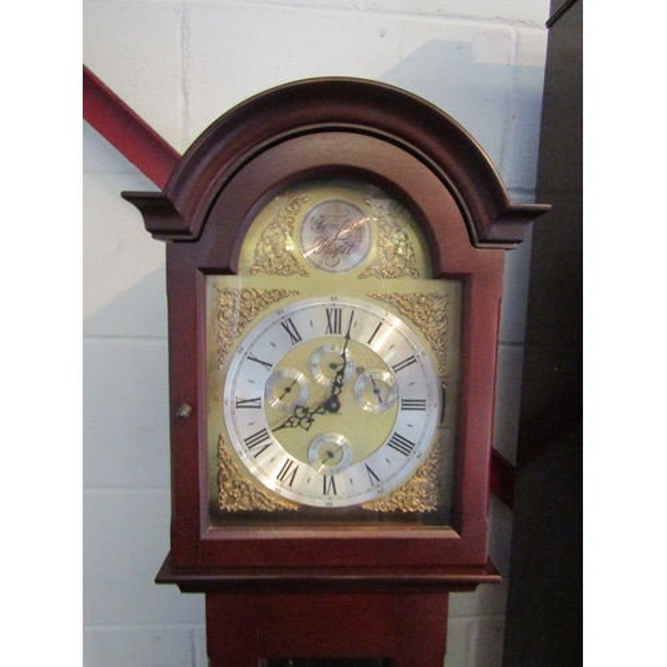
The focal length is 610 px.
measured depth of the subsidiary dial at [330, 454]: 0.704 m
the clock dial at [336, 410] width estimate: 0.247 m
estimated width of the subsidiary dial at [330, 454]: 0.052 m
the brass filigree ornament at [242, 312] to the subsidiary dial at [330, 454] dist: 0.191 m
